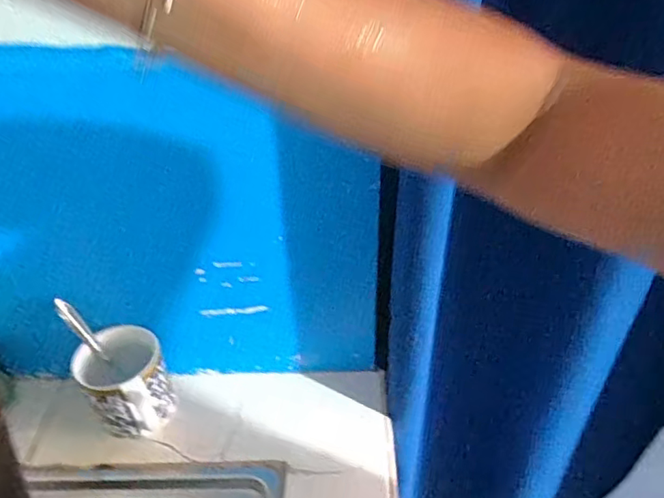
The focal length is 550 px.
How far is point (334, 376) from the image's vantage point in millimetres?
695

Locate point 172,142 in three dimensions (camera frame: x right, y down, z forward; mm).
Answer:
(-140, -94, 488)

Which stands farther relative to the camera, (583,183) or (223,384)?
(223,384)

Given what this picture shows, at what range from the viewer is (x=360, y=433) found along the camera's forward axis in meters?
0.627

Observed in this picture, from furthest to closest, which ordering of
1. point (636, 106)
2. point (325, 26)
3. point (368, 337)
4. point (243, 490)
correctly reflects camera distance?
1. point (368, 337)
2. point (243, 490)
3. point (636, 106)
4. point (325, 26)

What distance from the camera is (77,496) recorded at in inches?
23.65

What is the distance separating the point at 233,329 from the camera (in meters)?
0.652

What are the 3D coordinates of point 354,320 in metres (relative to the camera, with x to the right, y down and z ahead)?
(0.027, 0.084, 0.638)

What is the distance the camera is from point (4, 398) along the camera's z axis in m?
0.665

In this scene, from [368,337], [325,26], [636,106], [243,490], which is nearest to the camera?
[325,26]

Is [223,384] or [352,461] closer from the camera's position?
[352,461]

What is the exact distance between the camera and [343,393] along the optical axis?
26.64 inches

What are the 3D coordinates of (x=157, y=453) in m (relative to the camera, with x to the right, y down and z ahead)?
(-0.196, 0.230, 0.622)

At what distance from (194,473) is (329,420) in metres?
0.160

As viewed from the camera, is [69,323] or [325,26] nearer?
[325,26]

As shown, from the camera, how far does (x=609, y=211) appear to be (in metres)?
0.272

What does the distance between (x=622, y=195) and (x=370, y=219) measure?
0.289 metres

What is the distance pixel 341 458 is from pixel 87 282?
1.117ft

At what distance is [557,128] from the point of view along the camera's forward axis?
268 mm

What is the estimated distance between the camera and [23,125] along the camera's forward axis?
19.17 inches

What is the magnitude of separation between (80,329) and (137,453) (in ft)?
0.507

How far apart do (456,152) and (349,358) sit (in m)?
0.457

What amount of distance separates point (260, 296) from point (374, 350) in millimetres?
161
